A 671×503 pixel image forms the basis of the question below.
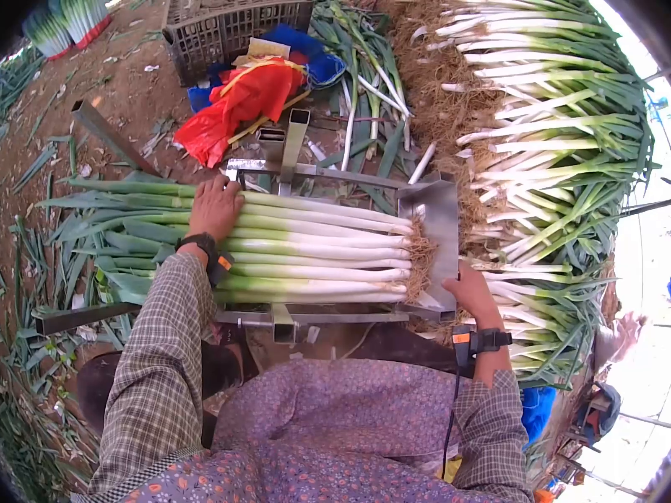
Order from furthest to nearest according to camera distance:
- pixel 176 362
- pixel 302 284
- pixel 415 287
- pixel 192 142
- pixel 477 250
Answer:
1. pixel 477 250
2. pixel 192 142
3. pixel 415 287
4. pixel 302 284
5. pixel 176 362

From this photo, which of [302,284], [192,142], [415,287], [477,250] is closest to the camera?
[302,284]

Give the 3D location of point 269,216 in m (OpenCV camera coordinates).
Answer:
(-0.128, -0.069, 0.491)

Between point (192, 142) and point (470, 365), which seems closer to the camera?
point (470, 365)

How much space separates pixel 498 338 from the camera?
12.48 inches

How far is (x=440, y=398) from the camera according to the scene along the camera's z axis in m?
0.36

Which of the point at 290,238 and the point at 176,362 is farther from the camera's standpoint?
the point at 290,238

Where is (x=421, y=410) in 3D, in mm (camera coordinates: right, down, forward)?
(151, 273, 365)

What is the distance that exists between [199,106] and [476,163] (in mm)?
828

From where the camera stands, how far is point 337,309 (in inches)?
28.42

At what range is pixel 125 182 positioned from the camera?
39.9 cm

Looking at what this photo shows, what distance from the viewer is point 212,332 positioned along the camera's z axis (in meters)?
0.63

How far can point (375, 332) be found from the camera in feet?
2.31

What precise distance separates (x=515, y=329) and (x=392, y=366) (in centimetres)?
51.8

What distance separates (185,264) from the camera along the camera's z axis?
302 mm

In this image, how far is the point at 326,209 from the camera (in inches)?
20.74

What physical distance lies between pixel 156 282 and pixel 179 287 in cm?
3.4

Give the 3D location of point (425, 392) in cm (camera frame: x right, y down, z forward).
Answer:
(15.7, 24.2, 37.9)

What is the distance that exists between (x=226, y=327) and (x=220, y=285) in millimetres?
248

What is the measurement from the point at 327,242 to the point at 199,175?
1.571 feet

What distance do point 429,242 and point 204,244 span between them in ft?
1.45

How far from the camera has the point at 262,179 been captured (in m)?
0.70
